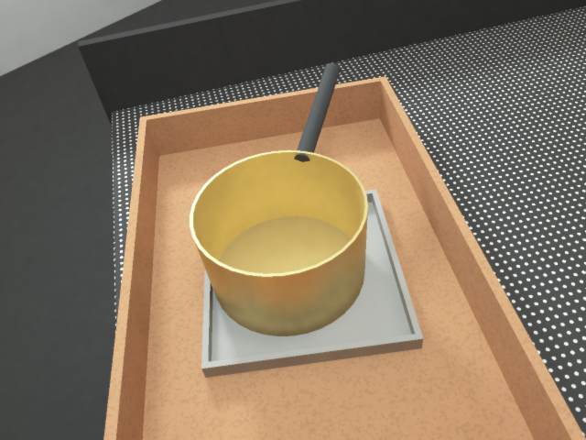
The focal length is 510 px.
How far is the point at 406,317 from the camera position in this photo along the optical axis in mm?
589

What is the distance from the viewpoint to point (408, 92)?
0.928 m

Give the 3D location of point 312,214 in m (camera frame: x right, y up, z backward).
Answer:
(0.027, 0.008, -0.708)

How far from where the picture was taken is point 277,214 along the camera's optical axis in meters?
0.715

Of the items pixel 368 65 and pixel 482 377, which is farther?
pixel 368 65

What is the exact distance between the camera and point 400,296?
2.005 feet

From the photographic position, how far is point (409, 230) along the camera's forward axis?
2.261 ft

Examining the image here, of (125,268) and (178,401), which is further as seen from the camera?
(125,268)

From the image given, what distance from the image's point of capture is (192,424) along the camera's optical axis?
0.530 metres

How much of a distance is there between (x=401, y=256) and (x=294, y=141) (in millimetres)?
295

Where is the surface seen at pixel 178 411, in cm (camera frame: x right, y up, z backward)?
(-12.1, -20.2, -54.2)

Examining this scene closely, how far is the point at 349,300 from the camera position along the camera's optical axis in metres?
0.595

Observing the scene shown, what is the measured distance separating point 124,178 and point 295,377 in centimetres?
45.8

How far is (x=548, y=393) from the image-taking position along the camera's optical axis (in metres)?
0.444

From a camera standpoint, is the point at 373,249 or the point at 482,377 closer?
the point at 482,377

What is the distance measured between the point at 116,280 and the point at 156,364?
15.1 cm

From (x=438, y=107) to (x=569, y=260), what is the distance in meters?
0.363

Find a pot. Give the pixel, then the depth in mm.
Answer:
(285, 234), 697 mm
